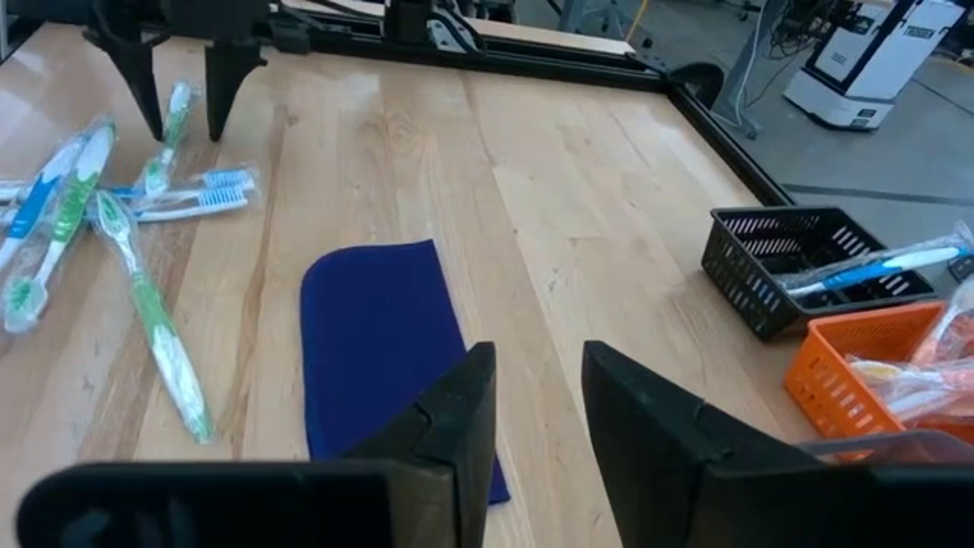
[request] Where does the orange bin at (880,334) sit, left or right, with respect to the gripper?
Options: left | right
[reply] right
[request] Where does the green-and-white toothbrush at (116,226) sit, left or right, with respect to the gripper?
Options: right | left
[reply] left
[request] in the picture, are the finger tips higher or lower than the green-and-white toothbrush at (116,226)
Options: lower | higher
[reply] lower
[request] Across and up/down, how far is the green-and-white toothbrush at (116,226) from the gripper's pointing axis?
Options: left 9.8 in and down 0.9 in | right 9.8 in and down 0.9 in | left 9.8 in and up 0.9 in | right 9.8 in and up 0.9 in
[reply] left 9.8 in and down 0.9 in
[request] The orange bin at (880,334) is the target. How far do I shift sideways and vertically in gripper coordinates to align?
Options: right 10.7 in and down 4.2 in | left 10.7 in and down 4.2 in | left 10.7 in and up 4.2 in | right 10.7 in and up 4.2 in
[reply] right 10.7 in and down 4.2 in
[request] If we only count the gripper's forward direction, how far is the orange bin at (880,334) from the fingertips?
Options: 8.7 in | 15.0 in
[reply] 8.7 in
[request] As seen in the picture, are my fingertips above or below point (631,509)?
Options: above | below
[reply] above
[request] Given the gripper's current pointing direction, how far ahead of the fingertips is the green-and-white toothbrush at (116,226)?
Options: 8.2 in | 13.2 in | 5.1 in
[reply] 8.2 in
